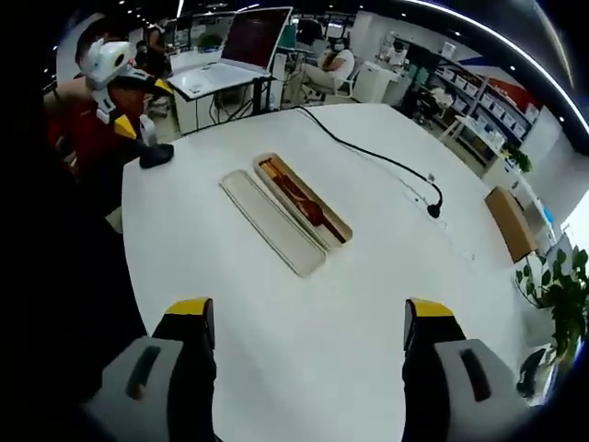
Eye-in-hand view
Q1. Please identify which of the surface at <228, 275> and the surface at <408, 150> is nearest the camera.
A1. The surface at <228, 275>, I think.

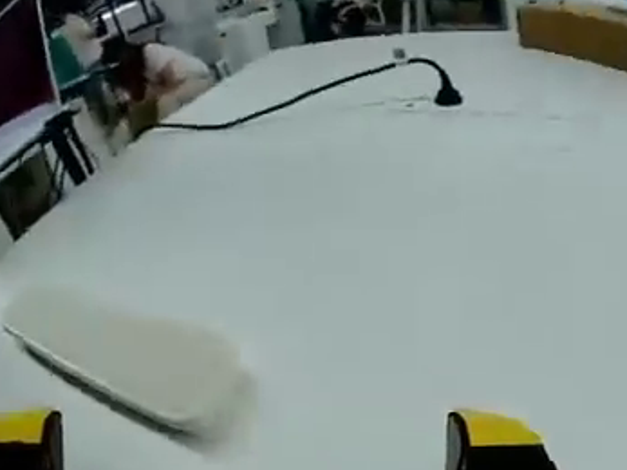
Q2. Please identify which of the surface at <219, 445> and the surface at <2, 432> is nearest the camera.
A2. The surface at <2, 432>, I think.

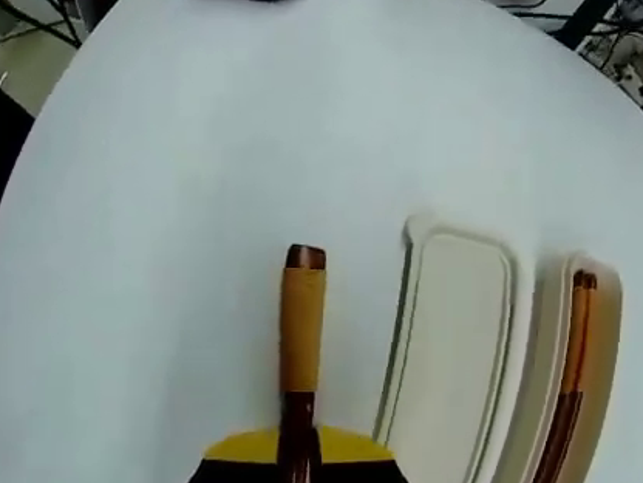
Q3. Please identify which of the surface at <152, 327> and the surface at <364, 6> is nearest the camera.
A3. The surface at <152, 327>, I think.

